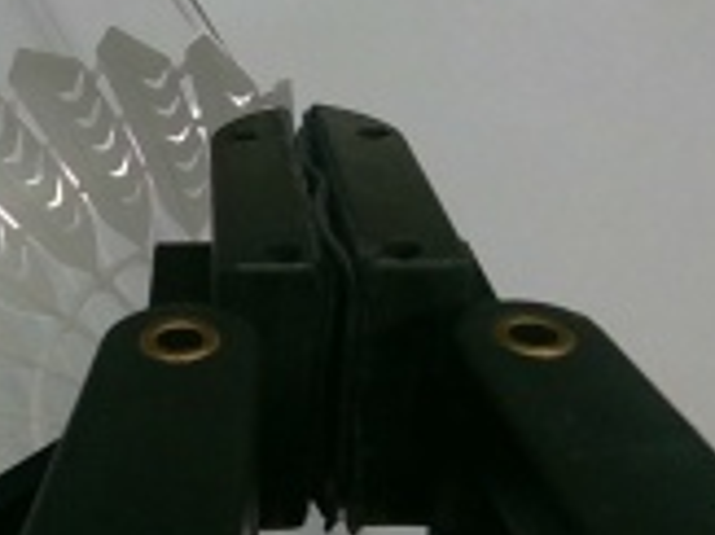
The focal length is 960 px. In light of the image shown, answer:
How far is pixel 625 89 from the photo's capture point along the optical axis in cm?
30.8

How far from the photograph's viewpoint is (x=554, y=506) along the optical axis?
2.56 inches

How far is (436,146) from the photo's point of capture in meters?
0.278

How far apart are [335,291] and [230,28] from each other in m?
0.196

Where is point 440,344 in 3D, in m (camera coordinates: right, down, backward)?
(0.007, 0.007, -0.085)

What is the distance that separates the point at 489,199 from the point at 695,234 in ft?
0.215

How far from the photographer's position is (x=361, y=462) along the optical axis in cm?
8.9

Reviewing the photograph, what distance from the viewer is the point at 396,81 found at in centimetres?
28.2

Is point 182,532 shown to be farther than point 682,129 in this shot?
No

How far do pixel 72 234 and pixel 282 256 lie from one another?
87 millimetres

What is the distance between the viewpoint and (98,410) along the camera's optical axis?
6.9 centimetres

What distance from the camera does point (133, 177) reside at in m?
0.163

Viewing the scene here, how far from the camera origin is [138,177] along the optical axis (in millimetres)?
163

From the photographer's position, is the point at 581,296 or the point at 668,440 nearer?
the point at 668,440

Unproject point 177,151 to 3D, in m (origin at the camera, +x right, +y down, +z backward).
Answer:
(-0.032, -0.020, -0.163)

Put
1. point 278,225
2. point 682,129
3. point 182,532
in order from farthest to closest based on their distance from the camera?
1. point 682,129
2. point 278,225
3. point 182,532

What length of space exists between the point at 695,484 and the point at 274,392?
0.036 meters
